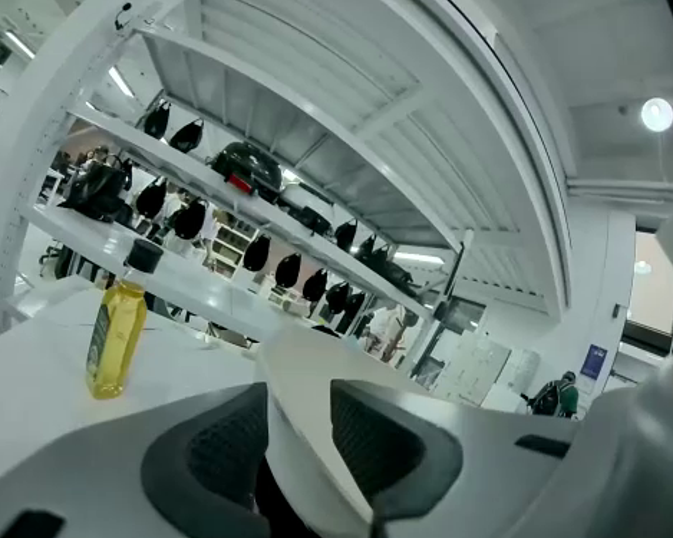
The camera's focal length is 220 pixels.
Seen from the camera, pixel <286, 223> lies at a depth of 77 cm.
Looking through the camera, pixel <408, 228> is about 140 cm away.
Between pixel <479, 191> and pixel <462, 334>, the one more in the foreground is pixel <479, 191>.
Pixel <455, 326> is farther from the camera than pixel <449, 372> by 91 cm.
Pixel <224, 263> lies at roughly 464 cm from the camera.
